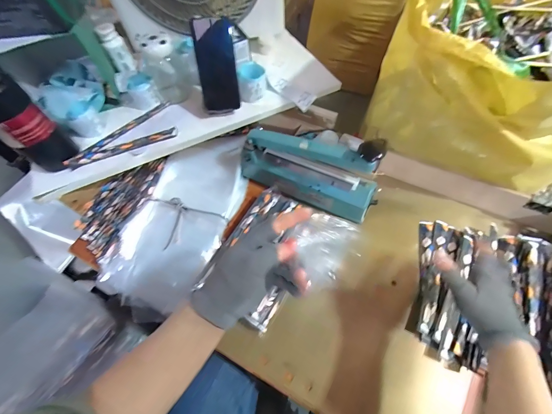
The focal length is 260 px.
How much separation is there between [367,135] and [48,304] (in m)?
1.63

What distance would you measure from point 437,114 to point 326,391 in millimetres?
502

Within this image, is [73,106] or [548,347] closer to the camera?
[548,347]

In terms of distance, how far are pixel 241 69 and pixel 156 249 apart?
43.0 cm

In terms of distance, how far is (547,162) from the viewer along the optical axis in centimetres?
45.8

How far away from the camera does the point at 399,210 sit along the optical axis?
0.57m

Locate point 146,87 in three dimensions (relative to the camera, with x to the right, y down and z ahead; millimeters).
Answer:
(-284, -263, 572)

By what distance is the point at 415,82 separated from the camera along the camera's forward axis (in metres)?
0.43

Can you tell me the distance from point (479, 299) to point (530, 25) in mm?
507

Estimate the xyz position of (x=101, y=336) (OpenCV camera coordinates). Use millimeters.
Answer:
(-351, 261, 524)

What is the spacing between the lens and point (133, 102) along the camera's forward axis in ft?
2.07

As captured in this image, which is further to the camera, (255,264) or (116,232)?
(116,232)

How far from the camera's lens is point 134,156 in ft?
1.76

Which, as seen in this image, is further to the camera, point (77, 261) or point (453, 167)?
point (77, 261)

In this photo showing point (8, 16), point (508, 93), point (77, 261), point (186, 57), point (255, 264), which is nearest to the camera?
point (255, 264)

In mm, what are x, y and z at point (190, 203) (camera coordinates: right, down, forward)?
(-208, -10, 634)

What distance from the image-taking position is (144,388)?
0.911 ft

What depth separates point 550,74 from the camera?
0.45 meters

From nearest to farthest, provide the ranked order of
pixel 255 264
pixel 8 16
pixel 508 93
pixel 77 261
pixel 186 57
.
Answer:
pixel 255 264
pixel 508 93
pixel 8 16
pixel 186 57
pixel 77 261

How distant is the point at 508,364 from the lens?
0.28 m

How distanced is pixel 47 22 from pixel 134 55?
0.22m

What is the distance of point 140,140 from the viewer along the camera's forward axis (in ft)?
1.76

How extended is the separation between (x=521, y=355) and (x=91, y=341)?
680 millimetres
